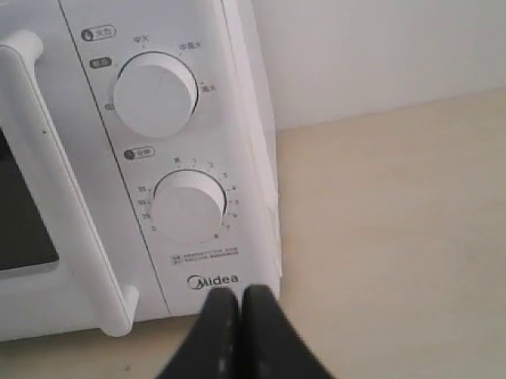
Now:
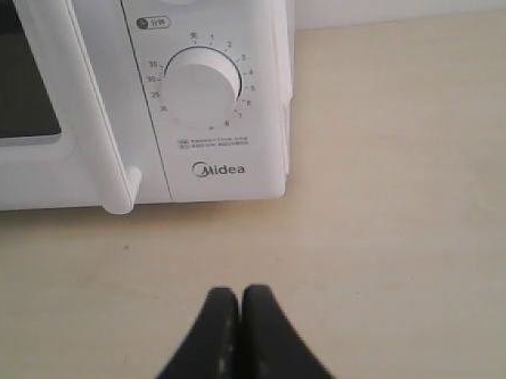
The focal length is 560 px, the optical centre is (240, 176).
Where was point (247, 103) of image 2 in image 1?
[233, 215]
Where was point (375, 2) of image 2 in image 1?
[349, 102]
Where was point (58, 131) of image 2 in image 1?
[56, 259]
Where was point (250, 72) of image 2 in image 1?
[233, 188]
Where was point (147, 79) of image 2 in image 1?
[137, 202]
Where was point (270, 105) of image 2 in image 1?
[255, 215]
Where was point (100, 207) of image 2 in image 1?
[99, 330]
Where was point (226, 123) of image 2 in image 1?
[215, 236]
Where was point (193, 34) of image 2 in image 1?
[176, 159]
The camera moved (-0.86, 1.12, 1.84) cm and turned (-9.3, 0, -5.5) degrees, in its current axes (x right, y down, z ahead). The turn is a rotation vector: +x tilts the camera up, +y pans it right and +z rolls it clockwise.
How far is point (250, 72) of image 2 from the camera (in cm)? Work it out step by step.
In image 1: (233, 188)
Lens distortion: small
Corrected for the turn = (233, 188) rotated by (9.3, 0, 5.5) degrees = (236, 96)
Parallax in y = 96 − 72 = 24 px
Pixels from centre = 96 − 176 = -80 px
Depth = (focal length × move down − pixels from centre × move ahead) ÷ parallax = (560 × 1.12 − (-80) × 1.84) ÷ 24 = (627.2 − (-147.2)) ÷ 24 = 774.4 ÷ 24 = 32.3 cm
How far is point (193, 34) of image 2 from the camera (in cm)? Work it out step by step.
In image 1: (176, 159)
Lens distortion: small
Corrected for the turn = (176, 159) rotated by (9.3, 0, 5.5) degrees = (181, 61)
Parallax in y = 61 − 34 = 27 px
Pixels from centre = 61 − 176 = -115 px
Depth = (focal length × move down − pixels from centre × move ahead) ÷ parallax = (560 × 1.12 − (-115) × 1.84) ÷ 27 = (627.2 − (-211.6)) ÷ 27 = 838.8 ÷ 27 = 31.1 cm
